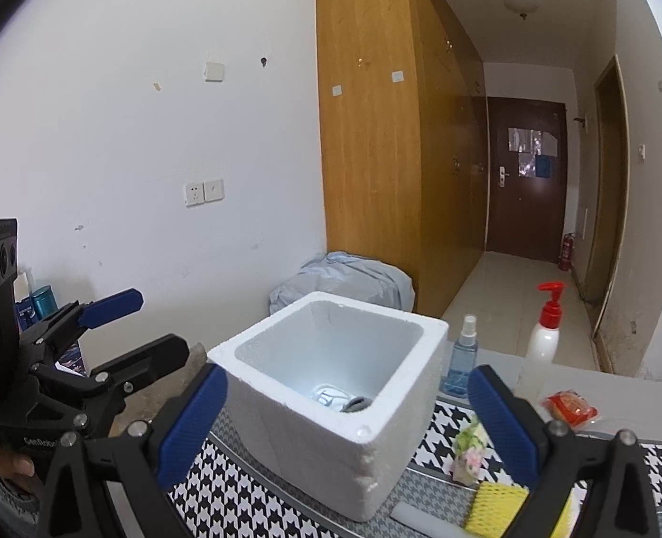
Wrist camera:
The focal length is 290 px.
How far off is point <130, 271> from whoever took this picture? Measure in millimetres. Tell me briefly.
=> Relative to the camera, point <130, 271> sits at a depth of 867 millimetres.
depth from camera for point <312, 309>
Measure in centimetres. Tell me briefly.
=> In this image, the depth of point <312, 309> is roughly 34.9 centimetres.
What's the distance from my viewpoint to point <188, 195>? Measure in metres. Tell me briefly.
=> The range from the camera to point <188, 195> is 1.012 metres.
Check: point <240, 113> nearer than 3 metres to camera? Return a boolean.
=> True
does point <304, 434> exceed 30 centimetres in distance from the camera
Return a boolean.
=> False
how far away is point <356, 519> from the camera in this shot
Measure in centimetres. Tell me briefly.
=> Relative to the camera, point <356, 519> sits at a depth of 20.7 centimetres.
